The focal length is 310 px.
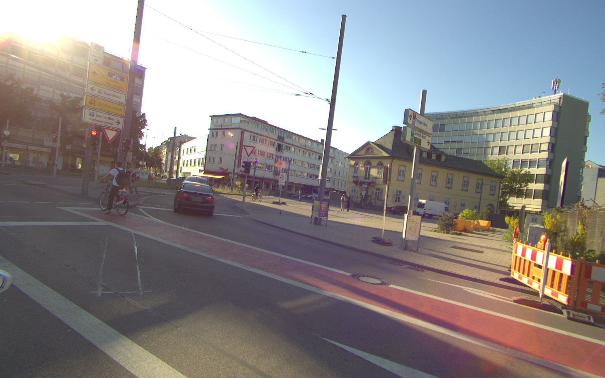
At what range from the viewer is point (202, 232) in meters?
9.69

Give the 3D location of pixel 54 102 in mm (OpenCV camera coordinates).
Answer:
(-37712, -13851, 46957)

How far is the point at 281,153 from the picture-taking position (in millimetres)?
77990

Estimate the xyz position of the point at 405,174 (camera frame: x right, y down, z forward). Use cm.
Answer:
(1732, -373, 5311)

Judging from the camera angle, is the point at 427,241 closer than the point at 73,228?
No

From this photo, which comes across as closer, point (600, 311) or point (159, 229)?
point (600, 311)

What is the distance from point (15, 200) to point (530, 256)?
15.9 m

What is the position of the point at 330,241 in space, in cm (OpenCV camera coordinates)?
(96, 155, 1135)

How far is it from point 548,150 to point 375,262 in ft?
248

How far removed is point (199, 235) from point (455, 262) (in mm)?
8106

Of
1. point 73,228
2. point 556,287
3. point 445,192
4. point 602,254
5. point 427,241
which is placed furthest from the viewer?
point 445,192

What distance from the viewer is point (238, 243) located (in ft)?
28.7

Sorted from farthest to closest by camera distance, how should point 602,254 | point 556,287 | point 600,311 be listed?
point 602,254 → point 556,287 → point 600,311

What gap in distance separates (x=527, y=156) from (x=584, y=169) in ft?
68.1

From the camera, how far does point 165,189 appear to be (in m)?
29.7

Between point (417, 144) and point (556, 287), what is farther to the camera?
point (417, 144)

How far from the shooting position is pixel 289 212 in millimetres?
24268

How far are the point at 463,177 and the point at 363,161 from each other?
1880 cm

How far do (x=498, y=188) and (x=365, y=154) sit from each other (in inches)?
1080

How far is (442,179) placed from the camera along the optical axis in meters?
55.7

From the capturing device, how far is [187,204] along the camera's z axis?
13225 mm

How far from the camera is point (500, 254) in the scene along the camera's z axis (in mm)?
13380

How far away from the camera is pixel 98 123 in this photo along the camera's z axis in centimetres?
1547
